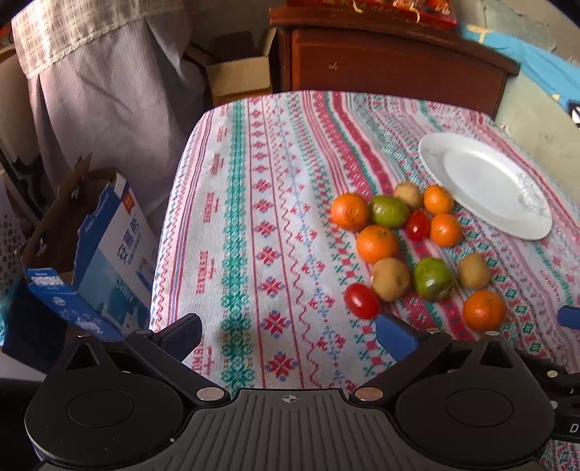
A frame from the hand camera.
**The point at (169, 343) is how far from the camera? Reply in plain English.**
The distance from the camera to the point at (169, 343) comes out to 100 millimetres.

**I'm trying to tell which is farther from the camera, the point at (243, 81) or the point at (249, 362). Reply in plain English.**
Between the point at (243, 81) and the point at (249, 362), the greater distance from the camera belongs to the point at (243, 81).

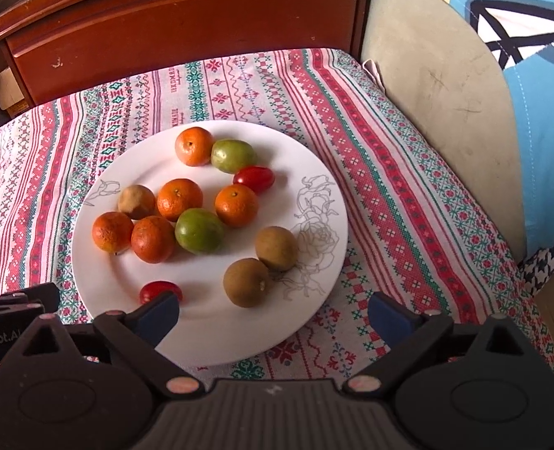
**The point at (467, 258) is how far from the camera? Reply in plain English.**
The distance from the camera to the point at (467, 258) comes out to 203 millimetres.

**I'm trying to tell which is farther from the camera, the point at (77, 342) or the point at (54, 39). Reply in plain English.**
Between the point at (77, 342) and the point at (54, 39), the greater distance from the camera belongs to the point at (54, 39).

